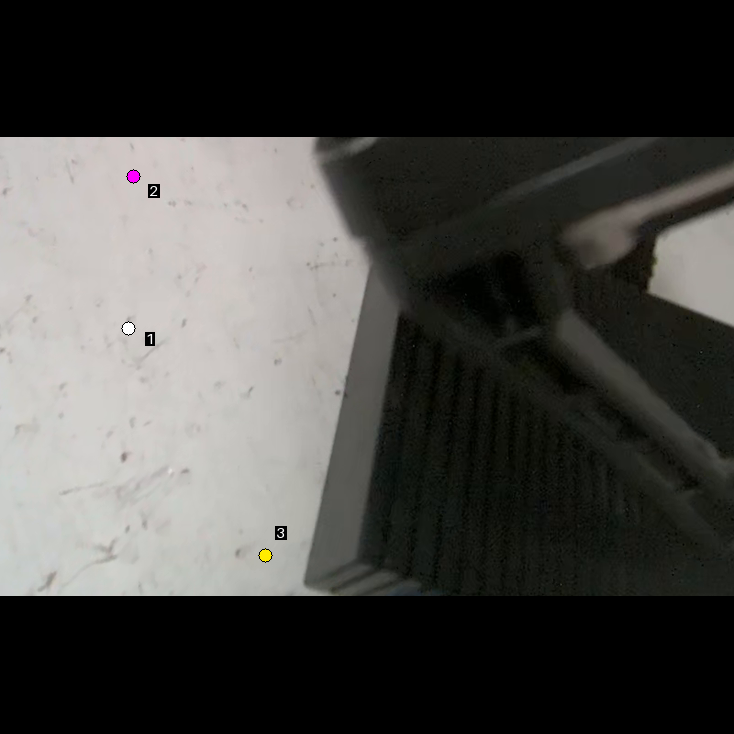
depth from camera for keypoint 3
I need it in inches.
It's roughly 4.4 in from the lens.
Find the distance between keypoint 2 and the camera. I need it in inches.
Roughly 5.2 in.
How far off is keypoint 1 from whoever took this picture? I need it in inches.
The camera is 4.7 in from keypoint 1.
